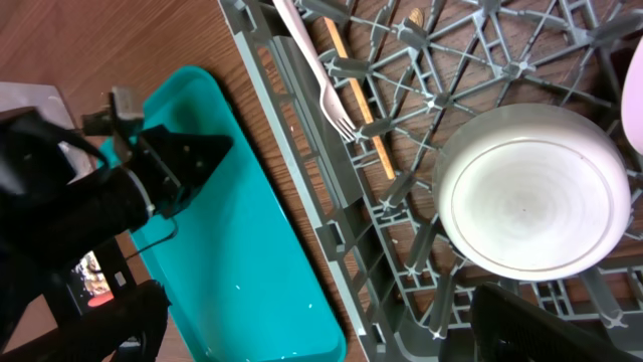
Give me the in-plane correction for aiming the gripper at the white plastic fork. In inches, please. Number only. Count right and up as positive. -> (0.4, 0.3)
I need to know whether the small white bowl at [532, 187] is less than 4 inches from the hand's fingertips. Answer yes or no. -> No.
What's the distance from my viewpoint to the white plastic fork (inches)? Number only. -> 11.9
